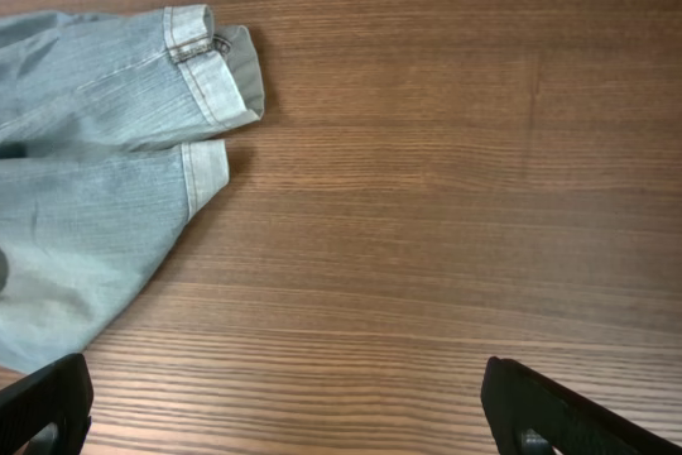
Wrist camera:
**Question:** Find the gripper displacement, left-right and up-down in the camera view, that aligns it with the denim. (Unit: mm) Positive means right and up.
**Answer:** -197, 20

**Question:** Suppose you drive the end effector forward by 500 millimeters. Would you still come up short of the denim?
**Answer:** nope

